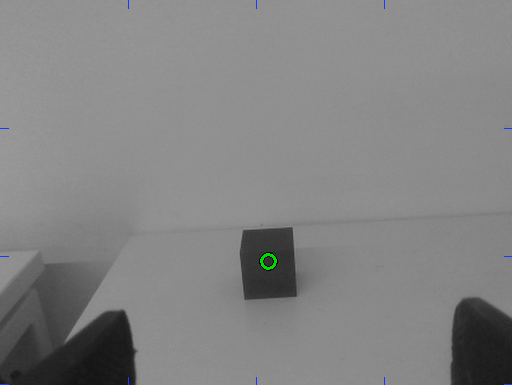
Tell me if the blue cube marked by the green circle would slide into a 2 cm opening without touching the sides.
No

